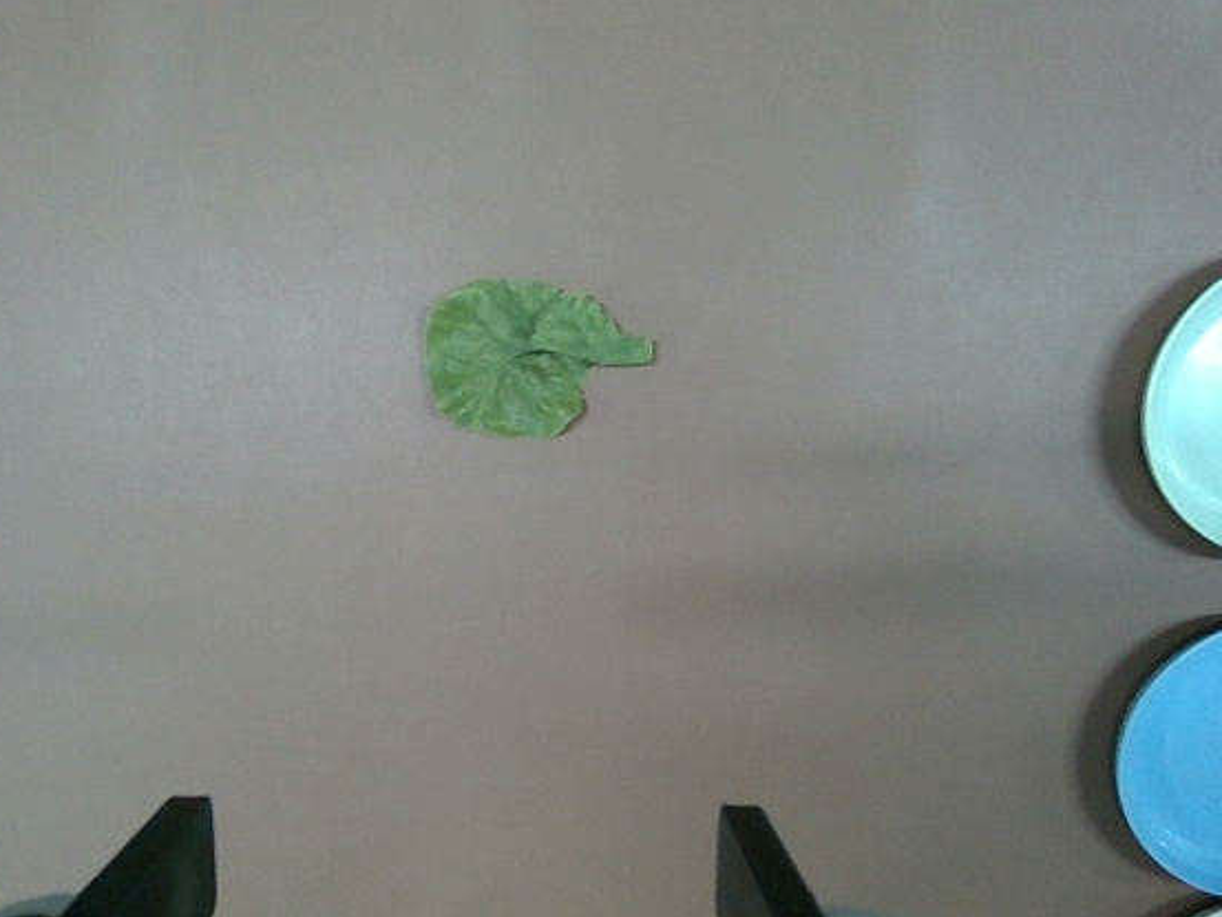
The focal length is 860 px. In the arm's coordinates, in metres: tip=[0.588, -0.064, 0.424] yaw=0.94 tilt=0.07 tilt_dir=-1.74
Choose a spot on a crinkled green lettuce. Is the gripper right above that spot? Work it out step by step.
Crinkled green lettuce: pixel (515, 359)
Spot straight below the gripper: (546, 538)
Offset right in the image ≈ -0.018 m
Offset up in the image ≈ 0.122 m
Image right, in the arm's axes = (cos(yaw), sin(yaw)) = (cos(0.94), sin(0.94)) = (0.590, 0.808)
Image up, in the arm's axes = (-sin(yaw), cos(yaw)) = (-0.808, 0.590)
Move = offset right * image right + offset up * image up = -0.018 * (0.590, 0.808) + 0.122 * (-0.808, 0.590) = (-0.109, 0.057) m
Goal = tip + move = (0.588, -0.064) + (-0.109, 0.057) = (0.479, -0.007) m
Length of the move = sqrt((-0.109)^2 + 0.057^2) = 0.123 m
Lined up (within 0.02 m)? 0.123 >= 0.02, so no
